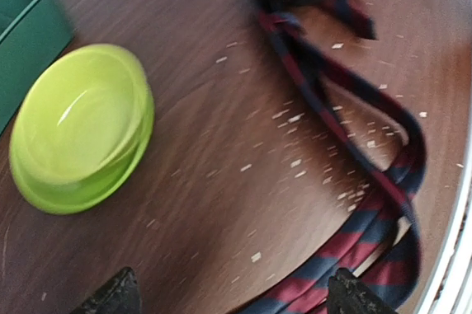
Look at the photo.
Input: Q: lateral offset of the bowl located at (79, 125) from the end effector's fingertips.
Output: 138 millimetres to the left to line up with the bowl located at (79, 125).
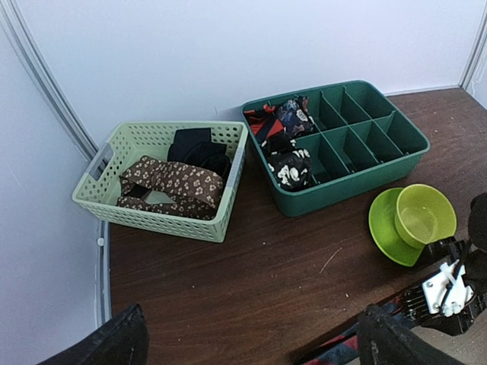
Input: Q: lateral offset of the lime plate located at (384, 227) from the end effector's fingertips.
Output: 219 millimetres to the right to line up with the lime plate located at (384, 227).
